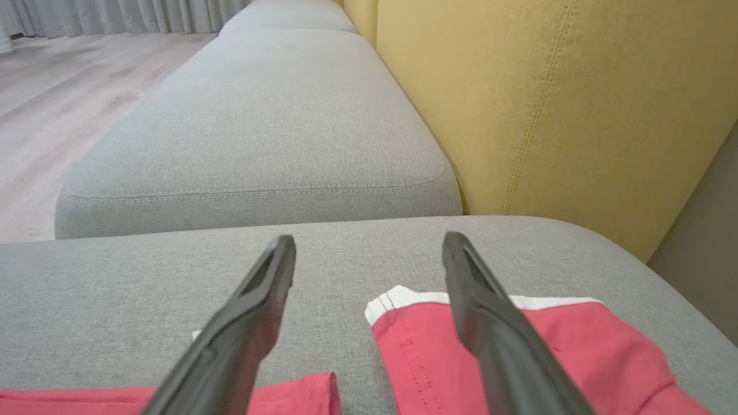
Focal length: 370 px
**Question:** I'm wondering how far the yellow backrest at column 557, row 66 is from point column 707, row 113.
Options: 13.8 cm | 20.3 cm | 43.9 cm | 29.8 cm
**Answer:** 20.3 cm

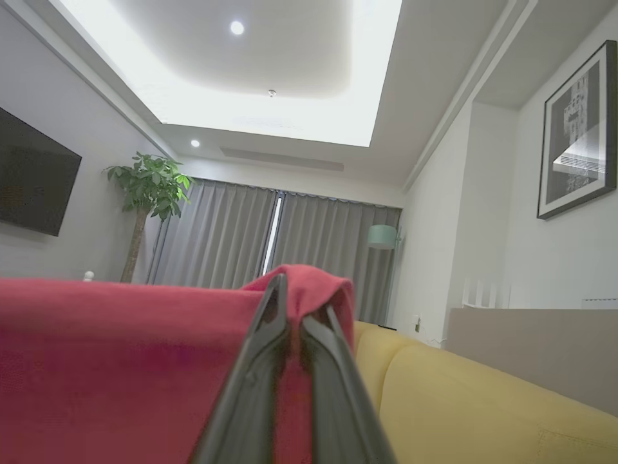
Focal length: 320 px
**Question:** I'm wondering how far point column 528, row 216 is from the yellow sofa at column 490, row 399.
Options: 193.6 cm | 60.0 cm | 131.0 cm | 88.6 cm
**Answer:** 131.0 cm

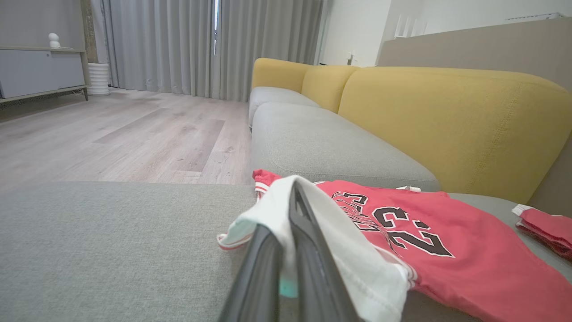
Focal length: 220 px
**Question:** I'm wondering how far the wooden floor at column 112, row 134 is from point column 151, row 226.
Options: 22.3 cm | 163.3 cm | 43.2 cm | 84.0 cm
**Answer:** 163.3 cm

